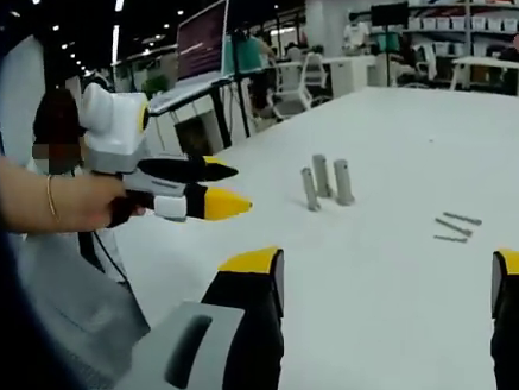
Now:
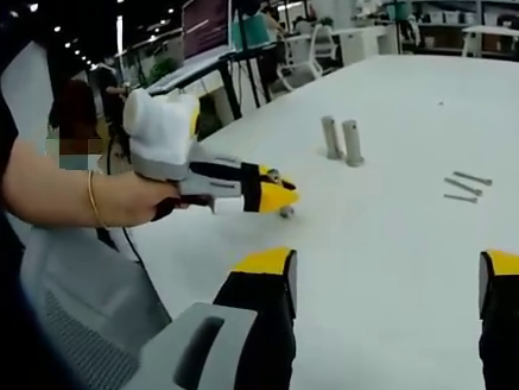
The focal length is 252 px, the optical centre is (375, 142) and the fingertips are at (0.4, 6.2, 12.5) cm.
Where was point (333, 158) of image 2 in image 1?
[322, 196]
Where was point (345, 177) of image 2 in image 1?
[334, 217]
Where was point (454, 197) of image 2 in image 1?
[444, 238]
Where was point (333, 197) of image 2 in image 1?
[322, 237]
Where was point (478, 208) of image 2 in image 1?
[468, 248]
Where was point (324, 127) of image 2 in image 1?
[315, 165]
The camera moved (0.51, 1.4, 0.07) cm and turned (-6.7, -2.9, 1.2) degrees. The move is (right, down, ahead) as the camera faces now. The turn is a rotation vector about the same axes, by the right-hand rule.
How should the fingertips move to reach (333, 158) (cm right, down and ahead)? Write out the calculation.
Same point in image 1: (322, 196)
Lens distortion: small
Corrected for the turn = (322, 196) rotated by (6.7, 2.9, -1.2) degrees = (337, 166)
Shift in y = 166 - 158 = 8 px, too small to triangulate
Depth ≈ 38.2 cm
Right of the camera ≈ -6.5 cm
Down from the camera ≈ 2.5 cm
From the fingertips = (right, down, depth) - fingertips = (-6.5, 2.5, 38.2) - (0.4, 6.2, 12.5) = (-6.9, -3.7, 25.7) cm
Is that point where the fingertips would close? no
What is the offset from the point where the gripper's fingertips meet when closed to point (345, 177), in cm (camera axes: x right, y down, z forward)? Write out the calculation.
Same point in image 1: (334, 217)
Lens distortion: small
Corrected for the turn = (334, 217) rotated by (6.7, 2.9, -1.2) degrees = (349, 186)
Shift in y = 186 - 177 = 9 px, too small to triangulate
Depth ≈ 33.8 cm
Right of the camera = (x - centre x) · depth / focal length = (345 - 375) · 33.8 / 252 = -4.0 cm
Down from the camera = (y - centre y) · depth / focal length = (177 - 142) · 33.8 / 252 = 4.7 cm
From the fingertips = (right, down, depth) - fingertips = (-4.0, 4.7, 33.8) - (0.4, 6.2, 12.5) = (-4.4, -1.5, 21.3) cm
Is that point where the fingertips would close? no
